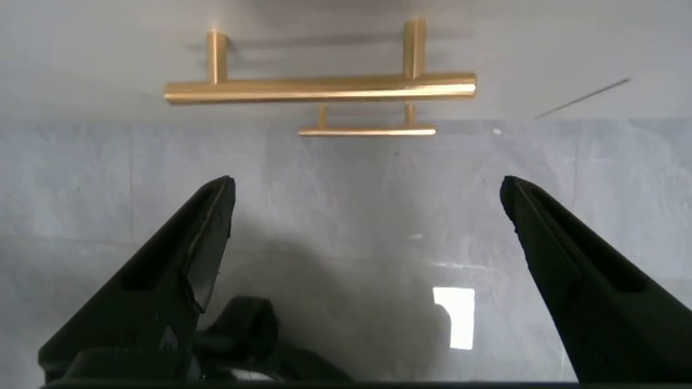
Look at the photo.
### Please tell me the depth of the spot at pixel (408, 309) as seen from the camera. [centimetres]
roughly 60 centimetres

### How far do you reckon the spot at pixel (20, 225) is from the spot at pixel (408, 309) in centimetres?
roughly 81 centimetres

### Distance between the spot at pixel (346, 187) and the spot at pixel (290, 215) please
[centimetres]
roughly 11 centimetres

